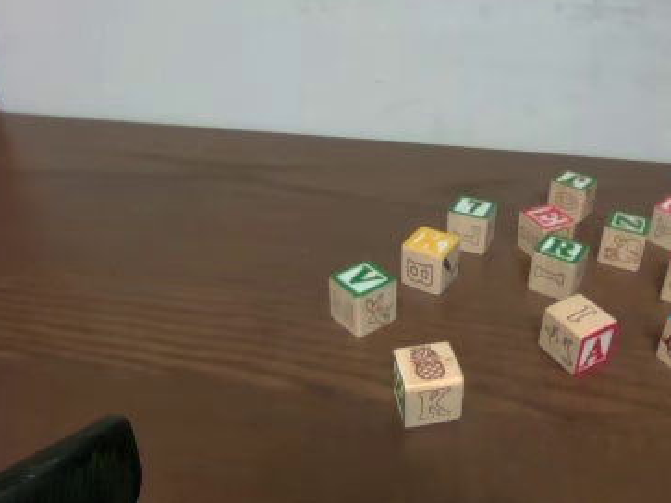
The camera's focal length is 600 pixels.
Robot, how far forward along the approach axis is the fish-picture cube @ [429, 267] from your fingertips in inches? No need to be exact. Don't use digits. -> Eleven inches
